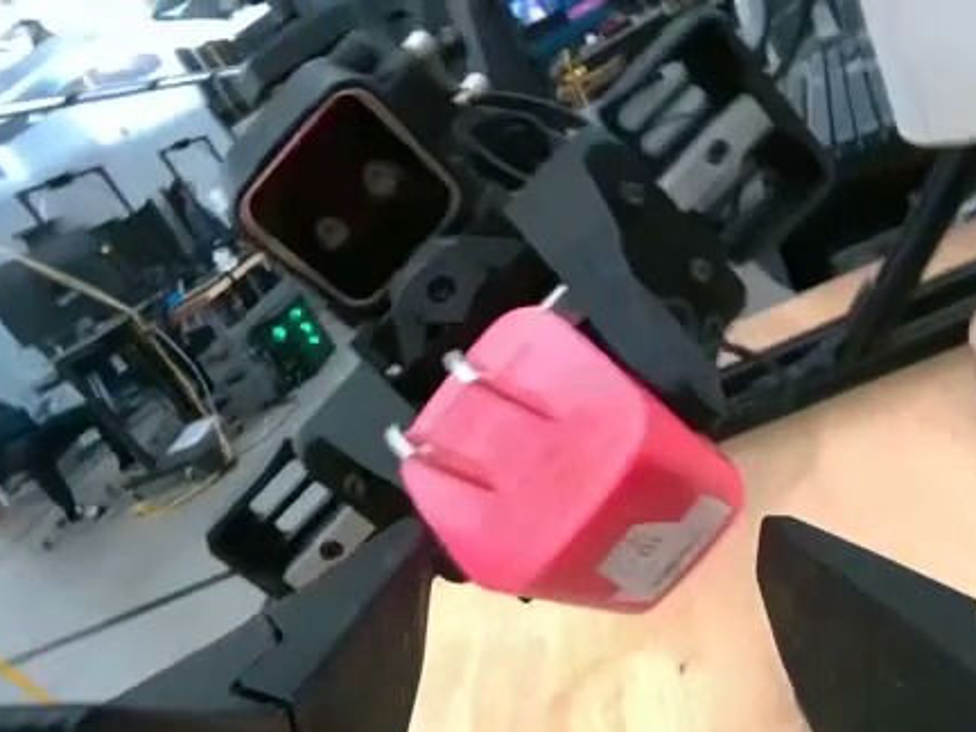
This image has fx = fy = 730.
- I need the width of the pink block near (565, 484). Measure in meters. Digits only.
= 0.047
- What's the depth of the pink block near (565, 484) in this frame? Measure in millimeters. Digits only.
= 95
